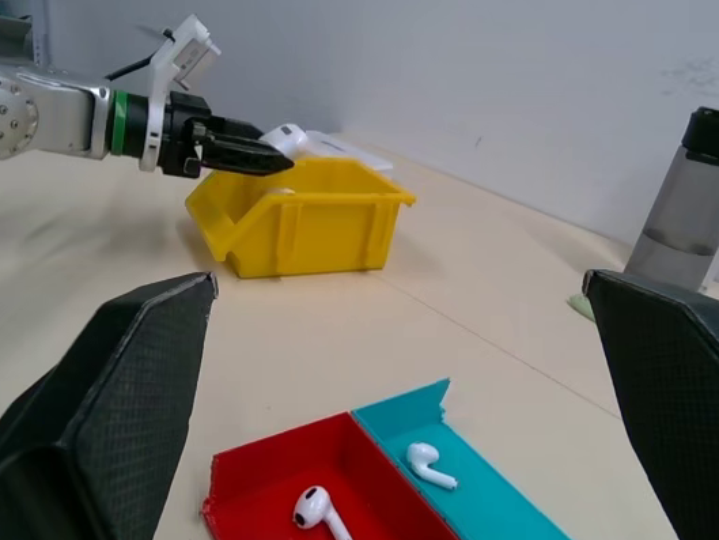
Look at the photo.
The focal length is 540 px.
- i need the depth for the spot at (277, 535)
Answer in millimeters.
- About 234 mm.
- the spot at (173, 261) vs the spot at (562, 284), which is further away
- The spot at (562, 284).
- distance from camera to the spot at (716, 420)? Answer in millimeters.
- About 64 mm.
- Distance of the spot at (64, 284) from the lens? Answer in millimeters.
- About 398 mm.
